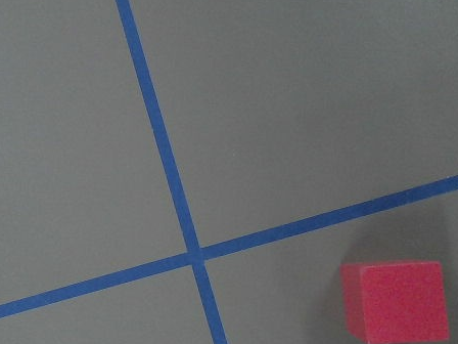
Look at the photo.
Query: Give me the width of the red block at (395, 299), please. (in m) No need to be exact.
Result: Roughly 0.06 m.
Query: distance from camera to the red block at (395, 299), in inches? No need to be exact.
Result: Roughly 12 in.
